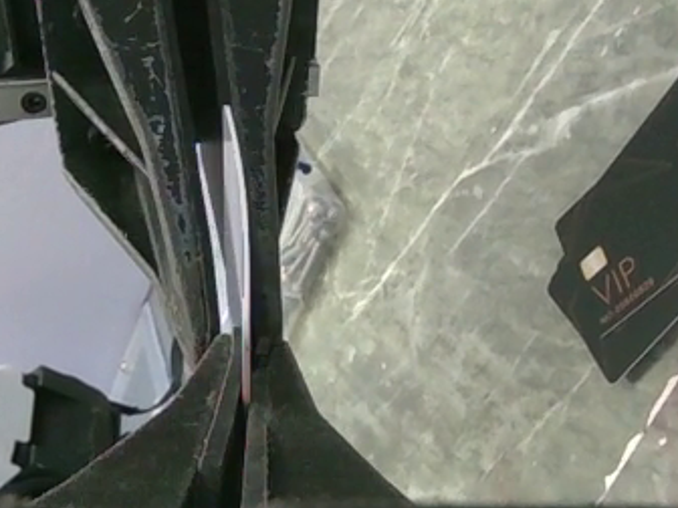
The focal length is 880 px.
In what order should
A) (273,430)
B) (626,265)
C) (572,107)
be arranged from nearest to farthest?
(273,430)
(626,265)
(572,107)

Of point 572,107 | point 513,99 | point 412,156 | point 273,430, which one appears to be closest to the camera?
point 273,430

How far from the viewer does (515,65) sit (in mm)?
402

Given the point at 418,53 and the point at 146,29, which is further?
the point at 418,53

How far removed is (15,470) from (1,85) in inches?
10.88

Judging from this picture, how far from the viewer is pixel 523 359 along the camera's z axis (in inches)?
13.75

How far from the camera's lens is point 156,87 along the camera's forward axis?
15.1 centimetres

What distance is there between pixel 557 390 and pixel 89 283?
0.57 metres

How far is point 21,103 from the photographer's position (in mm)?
267

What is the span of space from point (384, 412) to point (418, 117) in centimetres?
15.5

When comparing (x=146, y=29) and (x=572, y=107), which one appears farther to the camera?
(x=572, y=107)

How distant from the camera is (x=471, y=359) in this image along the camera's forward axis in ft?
1.24

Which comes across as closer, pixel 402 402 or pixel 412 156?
pixel 402 402

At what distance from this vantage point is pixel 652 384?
0.954 feet

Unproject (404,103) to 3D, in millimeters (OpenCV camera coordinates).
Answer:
(35, -83, 487)

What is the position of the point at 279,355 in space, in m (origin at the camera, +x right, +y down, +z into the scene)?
(-0.009, 0.015, 0.133)

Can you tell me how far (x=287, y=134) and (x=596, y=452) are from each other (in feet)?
0.60

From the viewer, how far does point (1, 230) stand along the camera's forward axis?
0.75m

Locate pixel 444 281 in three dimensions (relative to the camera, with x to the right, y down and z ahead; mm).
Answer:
(48, 12, 410)

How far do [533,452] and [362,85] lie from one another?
278 mm

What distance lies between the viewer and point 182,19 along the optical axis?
172mm

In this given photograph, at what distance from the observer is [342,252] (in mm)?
505

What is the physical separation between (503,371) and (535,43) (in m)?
0.15
